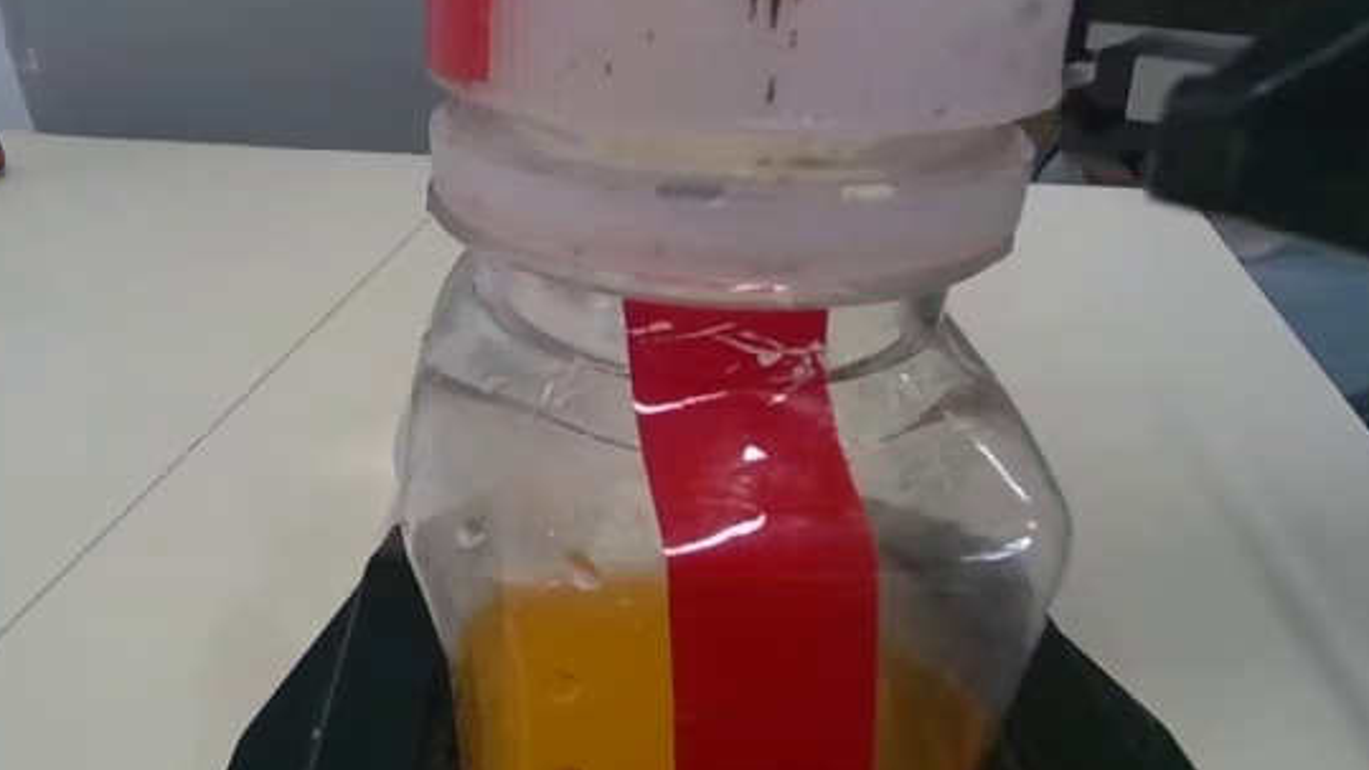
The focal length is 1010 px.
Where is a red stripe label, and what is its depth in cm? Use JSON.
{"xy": [763, 522], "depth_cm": 5.7}
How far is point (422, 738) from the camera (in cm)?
6.1
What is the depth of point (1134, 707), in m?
0.067
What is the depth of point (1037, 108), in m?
0.061
